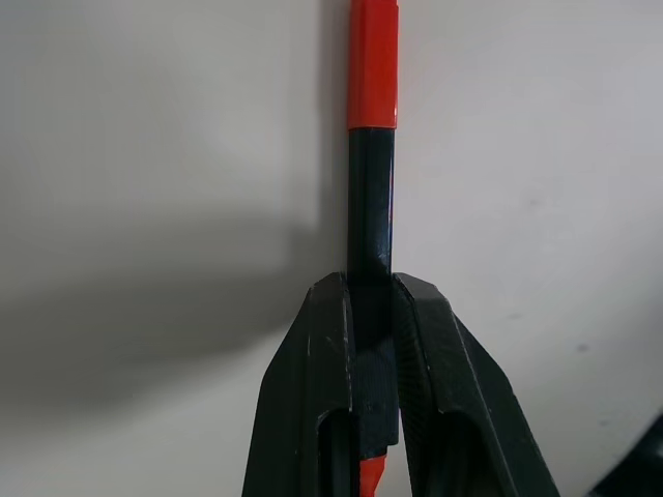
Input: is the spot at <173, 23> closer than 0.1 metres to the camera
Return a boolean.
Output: true
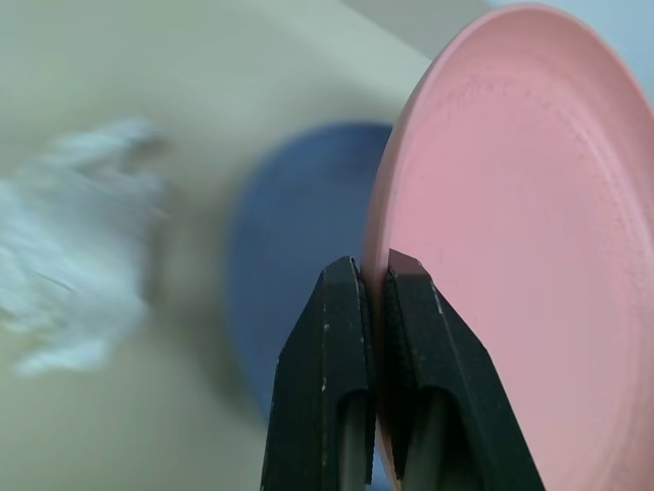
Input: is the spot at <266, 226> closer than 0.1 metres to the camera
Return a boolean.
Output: false
